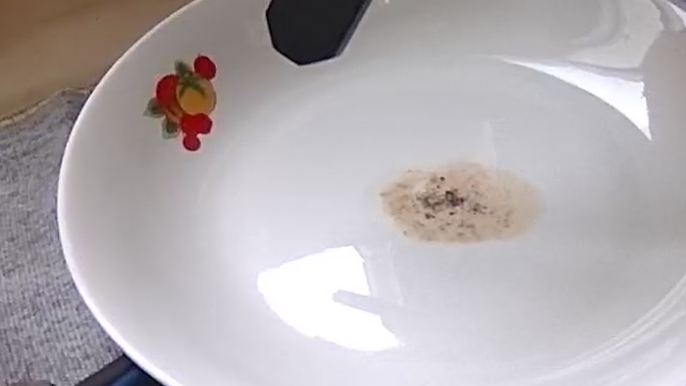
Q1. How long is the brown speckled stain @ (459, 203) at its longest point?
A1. In the real world, the longest dimension of the brown speckled stain @ (459, 203) is about 39 mm.

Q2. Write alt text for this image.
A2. A glossy white dish with a brown speckled mark and a colourful printed decoration.

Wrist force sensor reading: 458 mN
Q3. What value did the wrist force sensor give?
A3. 458 mN

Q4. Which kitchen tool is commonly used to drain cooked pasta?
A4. A colander

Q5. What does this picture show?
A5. It shows a shiny white dish with a small fruit-like design and a brown, dark-speckled patch on its surface.

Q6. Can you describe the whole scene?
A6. A glossy white dish fills most of the view, with a brownish speckled patch on it and a red, yellow and green decoration near its rim. Bright reflections shine on its surface, and a black object pokes in at the top. Grey fabric and a tan surface can be seen on the left.

